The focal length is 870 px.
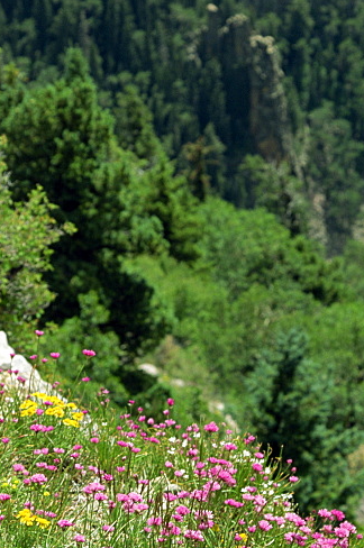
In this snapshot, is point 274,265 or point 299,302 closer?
point 299,302

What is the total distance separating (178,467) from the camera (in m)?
5.81

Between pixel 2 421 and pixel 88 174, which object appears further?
pixel 88 174

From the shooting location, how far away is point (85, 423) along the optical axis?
6.56 metres

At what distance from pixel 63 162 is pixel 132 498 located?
60.6 feet

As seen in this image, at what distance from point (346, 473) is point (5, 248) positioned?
1052cm

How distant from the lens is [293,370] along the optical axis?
1989 cm

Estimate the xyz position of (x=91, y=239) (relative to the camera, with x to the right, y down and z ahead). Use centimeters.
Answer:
(-237, -89, 2293)

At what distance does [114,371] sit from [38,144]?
245 inches

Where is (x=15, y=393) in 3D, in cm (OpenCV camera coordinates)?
(-129, 93, 673)

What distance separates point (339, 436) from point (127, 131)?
63.2 metres

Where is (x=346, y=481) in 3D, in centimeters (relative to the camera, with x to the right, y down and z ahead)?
(372, 469, 1937)

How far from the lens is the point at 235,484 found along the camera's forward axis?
5.54 metres

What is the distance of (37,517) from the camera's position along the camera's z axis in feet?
15.0

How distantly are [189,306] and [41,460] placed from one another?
1319 inches

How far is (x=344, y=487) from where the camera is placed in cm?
1906

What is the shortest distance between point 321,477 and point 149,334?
269 inches

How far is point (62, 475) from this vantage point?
5751 mm

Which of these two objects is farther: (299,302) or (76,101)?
(299,302)

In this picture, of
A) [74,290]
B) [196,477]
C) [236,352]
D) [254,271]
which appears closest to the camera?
[196,477]

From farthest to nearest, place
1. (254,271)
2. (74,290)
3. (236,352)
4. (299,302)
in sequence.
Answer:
(254,271) → (299,302) → (236,352) → (74,290)

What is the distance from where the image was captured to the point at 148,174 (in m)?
50.6

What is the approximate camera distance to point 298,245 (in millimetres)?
70084
